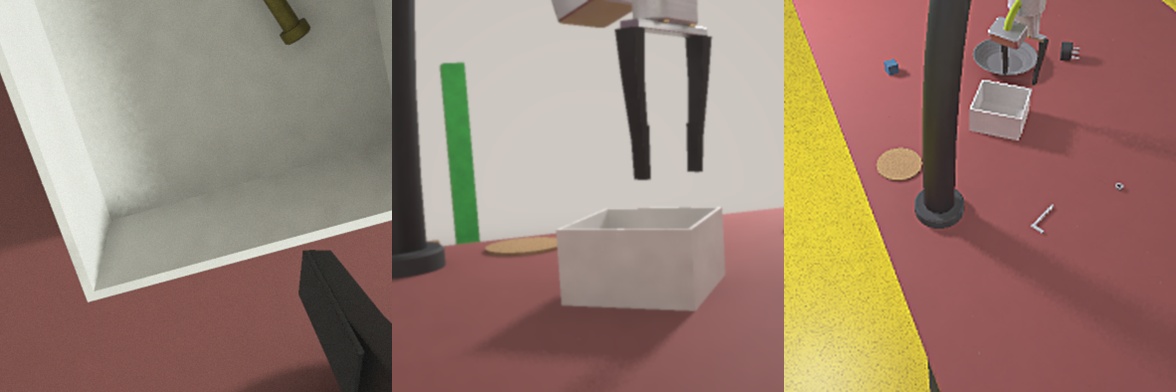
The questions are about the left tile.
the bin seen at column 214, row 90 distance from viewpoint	21.0 cm
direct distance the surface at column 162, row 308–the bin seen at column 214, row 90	8.5 cm
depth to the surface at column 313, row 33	20.5 cm
